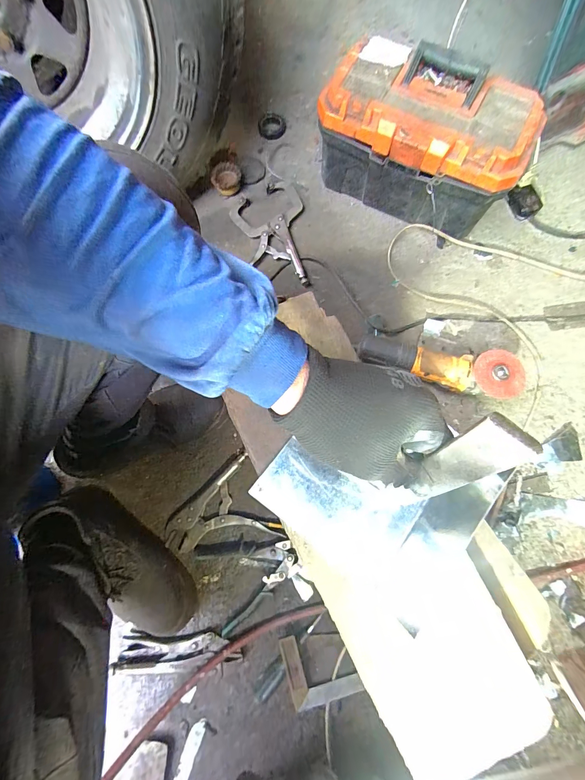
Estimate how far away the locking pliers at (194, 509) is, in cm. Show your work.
Edge pixels: (244, 451), (176, 554)
Actual span parallel to the image plane ≈ 22.1 cm
Span in pixels = √((244 - 176)² + (554 - 451)²) = 123 px
Focal length ≈ 330 px
Distance from the camera = focal length × actual span / span in pixels = 330 × 22.1 / 123 = 59.3 cm
